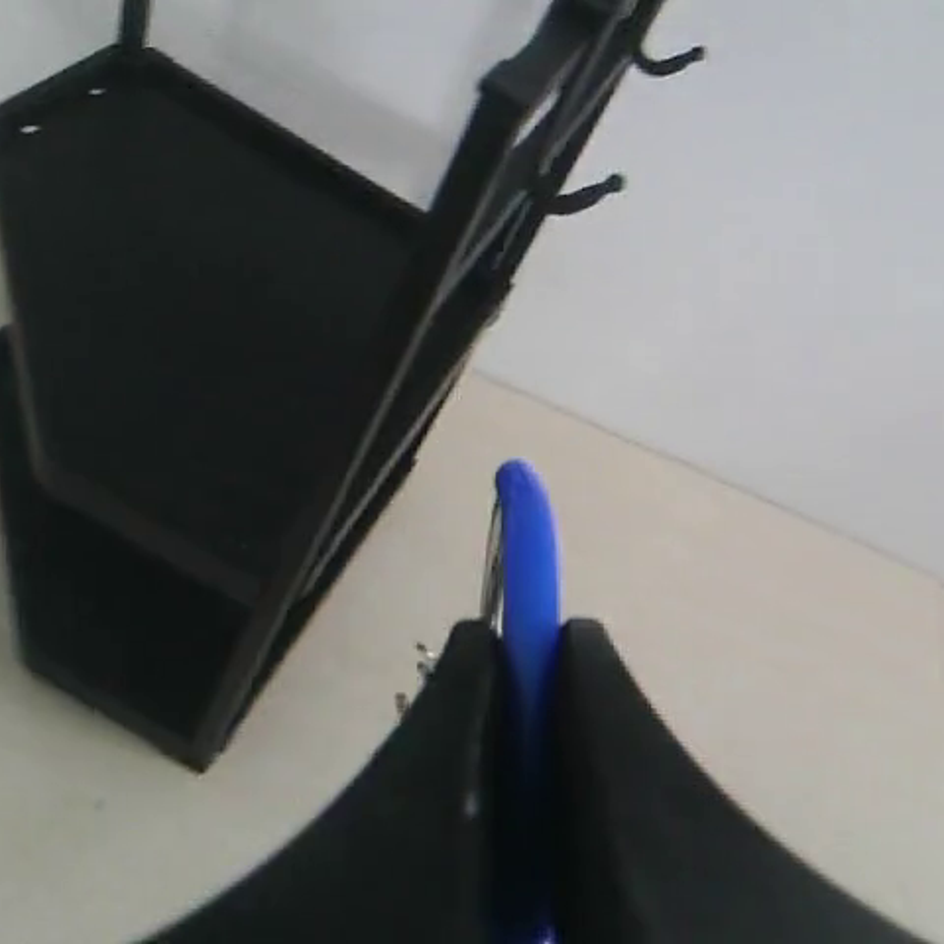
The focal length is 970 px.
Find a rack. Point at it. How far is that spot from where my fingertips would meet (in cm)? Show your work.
Where the fingertips would meet: pixel (527, 688), depth ≈ 12.0 cm
Rack: pixel (203, 376), depth ≈ 39.6 cm
Ahead = object depth − fingertip depth = 39.6 − 12.0 = 27.6 cm
Right of the fingertips ≈ -13.3 cm
Down from the fingertips ≈ -5.4 cm
Total distance = √(ahead² + right² + down²) = √(27.6² + (-13.3)² + (-5.4)²) = 31.1 cm
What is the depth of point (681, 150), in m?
0.564
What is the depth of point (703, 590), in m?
0.664
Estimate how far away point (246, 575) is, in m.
0.346
